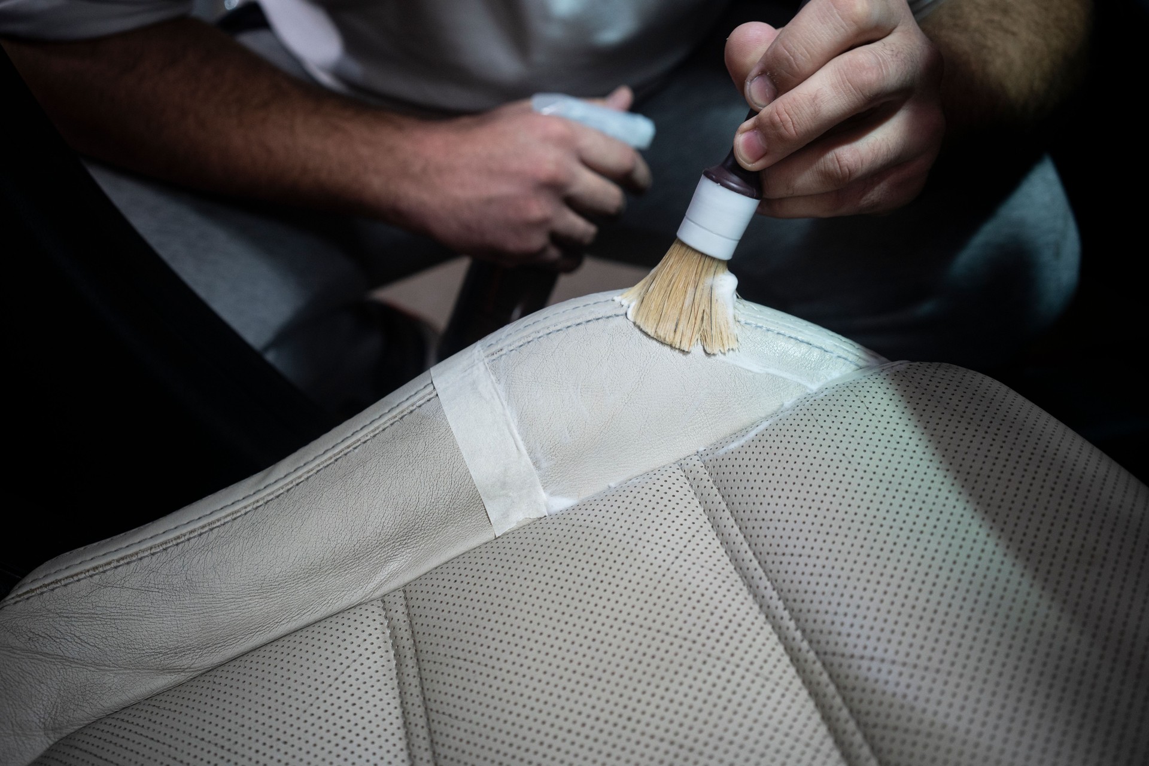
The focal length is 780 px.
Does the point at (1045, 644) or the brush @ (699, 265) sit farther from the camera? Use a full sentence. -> Between the point at (1045, 644) and the brush @ (699, 265), the more distant from the lens is the brush @ (699, 265).
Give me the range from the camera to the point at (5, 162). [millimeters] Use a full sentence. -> The point at (5, 162) is at a depth of 332 mm.
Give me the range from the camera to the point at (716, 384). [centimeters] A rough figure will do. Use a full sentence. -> From the lens, the point at (716, 384) is about 33 cm away.
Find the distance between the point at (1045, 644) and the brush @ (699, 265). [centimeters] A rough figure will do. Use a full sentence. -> The straight-line distance between the point at (1045, 644) and the brush @ (699, 265) is 19 cm.
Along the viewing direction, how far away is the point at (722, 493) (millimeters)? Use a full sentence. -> The camera sees the point at (722, 493) at a depth of 305 mm.
